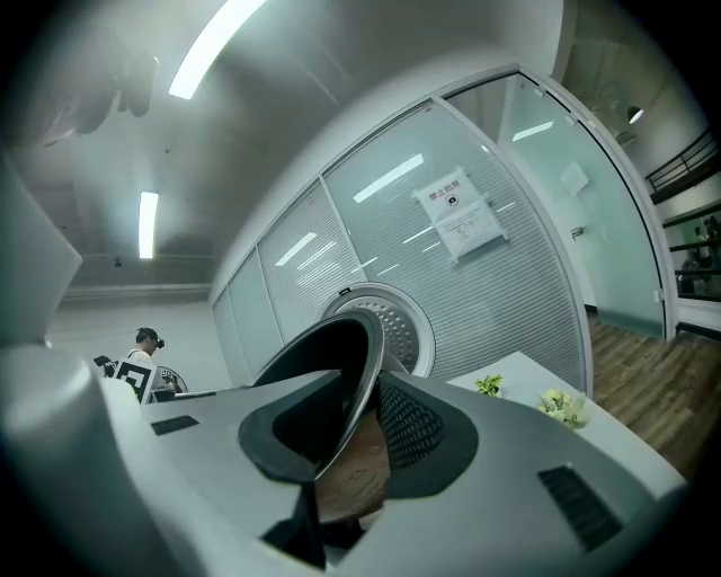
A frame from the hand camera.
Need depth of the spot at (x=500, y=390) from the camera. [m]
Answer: About 0.384 m
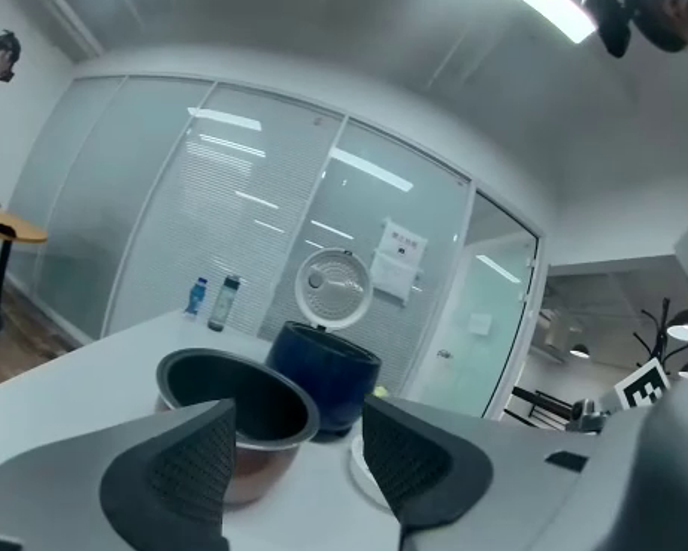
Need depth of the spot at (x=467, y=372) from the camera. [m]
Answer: About 1.769 m
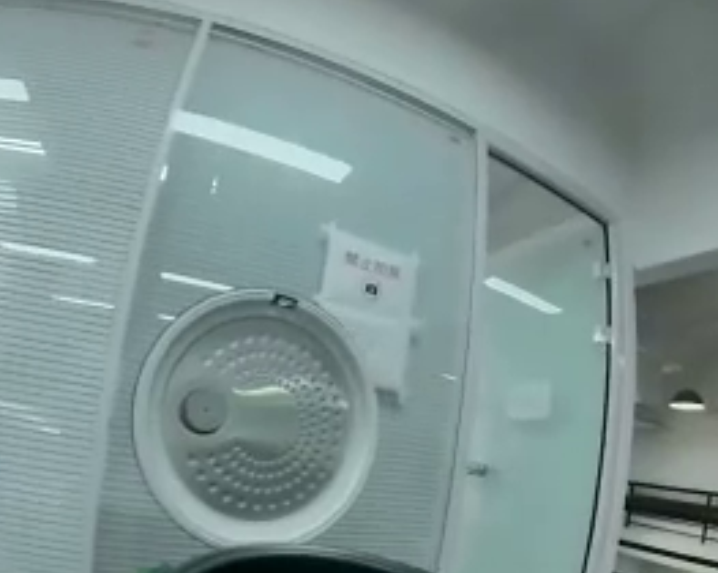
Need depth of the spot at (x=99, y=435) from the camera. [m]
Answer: About 0.837 m
